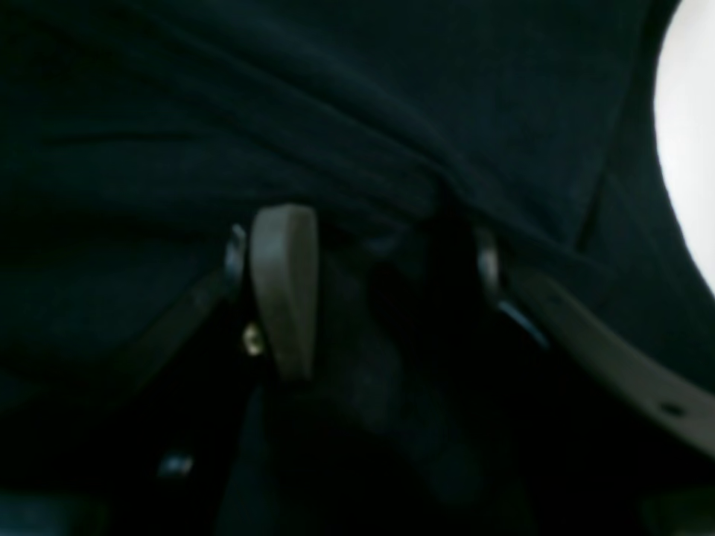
Estimate the distance between the camera and point column 150, row 219. Give it in cm.
Answer:
11.8
Give the depth of point column 138, row 183 relative to the camera. Give it in cm.
Answer:
11.8
How far into the scene is point column 600, row 238, counting from the camera, in cm?
Answer:
11.4
What's the range from the camera to point column 113, row 202, in cm?
Answer:
11.8
Estimate depth: point column 704, row 212. Give it in cm.
Answer:
11.9
